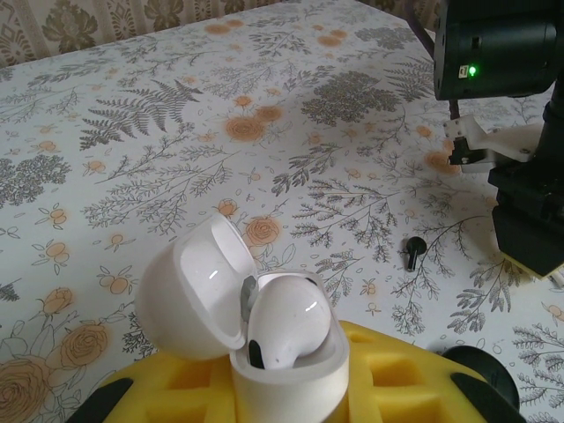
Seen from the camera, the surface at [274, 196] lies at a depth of 32 centimeters.
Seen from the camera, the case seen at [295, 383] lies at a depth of 5 centimeters.
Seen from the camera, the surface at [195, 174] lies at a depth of 32 centimeters.
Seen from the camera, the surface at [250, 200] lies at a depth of 31 centimeters.
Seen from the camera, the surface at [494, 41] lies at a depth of 18 centimeters.
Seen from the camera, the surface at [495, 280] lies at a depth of 28 centimeters.
